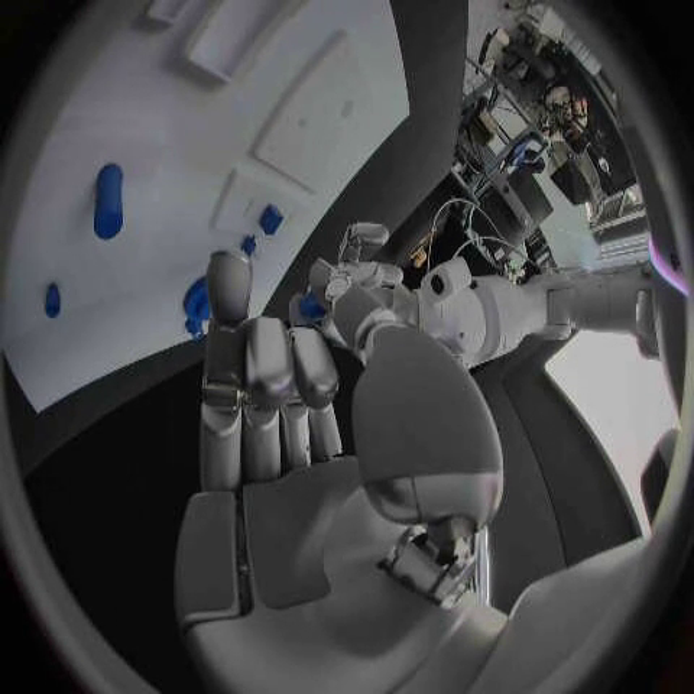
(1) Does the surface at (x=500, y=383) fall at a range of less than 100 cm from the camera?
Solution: Nope.
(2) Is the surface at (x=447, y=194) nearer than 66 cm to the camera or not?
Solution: Nope.
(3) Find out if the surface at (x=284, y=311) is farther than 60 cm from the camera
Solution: Nope.
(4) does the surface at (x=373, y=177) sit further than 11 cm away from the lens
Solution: Yep.
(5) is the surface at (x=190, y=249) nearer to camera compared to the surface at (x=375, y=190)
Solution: Yep.
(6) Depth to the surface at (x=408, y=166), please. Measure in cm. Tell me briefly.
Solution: About 32.3 cm.
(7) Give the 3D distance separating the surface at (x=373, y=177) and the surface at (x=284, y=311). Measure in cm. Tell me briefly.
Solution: Straight line: 31.4 cm.
